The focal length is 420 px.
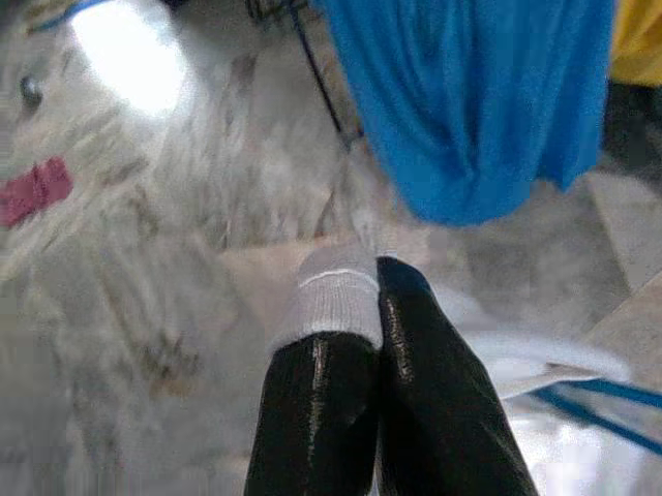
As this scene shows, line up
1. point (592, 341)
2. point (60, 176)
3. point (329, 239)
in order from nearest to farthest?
1. point (592, 341)
2. point (329, 239)
3. point (60, 176)

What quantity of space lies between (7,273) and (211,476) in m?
0.920

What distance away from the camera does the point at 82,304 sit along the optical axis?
3.631 feet

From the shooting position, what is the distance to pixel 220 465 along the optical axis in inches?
32.99

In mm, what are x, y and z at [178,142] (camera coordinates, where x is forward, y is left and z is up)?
(1352, 508, 342)

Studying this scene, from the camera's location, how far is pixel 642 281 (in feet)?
2.738

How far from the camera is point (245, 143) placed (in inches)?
50.23

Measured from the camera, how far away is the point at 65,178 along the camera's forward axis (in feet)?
4.583

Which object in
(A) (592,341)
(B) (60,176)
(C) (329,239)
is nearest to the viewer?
(A) (592,341)

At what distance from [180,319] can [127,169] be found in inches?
24.33

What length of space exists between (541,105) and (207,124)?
1.061 m

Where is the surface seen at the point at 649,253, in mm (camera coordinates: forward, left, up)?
(856, -657, -15)

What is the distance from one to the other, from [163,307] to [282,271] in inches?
12.50

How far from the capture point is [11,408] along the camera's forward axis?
1001mm

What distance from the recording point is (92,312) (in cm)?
108.5

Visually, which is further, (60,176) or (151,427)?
(60,176)

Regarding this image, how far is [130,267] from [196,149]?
0.425 metres

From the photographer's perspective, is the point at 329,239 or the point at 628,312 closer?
the point at 628,312

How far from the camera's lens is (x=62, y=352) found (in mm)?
1045

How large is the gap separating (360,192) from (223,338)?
49.5cm

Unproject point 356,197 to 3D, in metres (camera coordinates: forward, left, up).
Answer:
(1.078, -0.058, 0.126)

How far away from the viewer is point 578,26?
51.9 cm
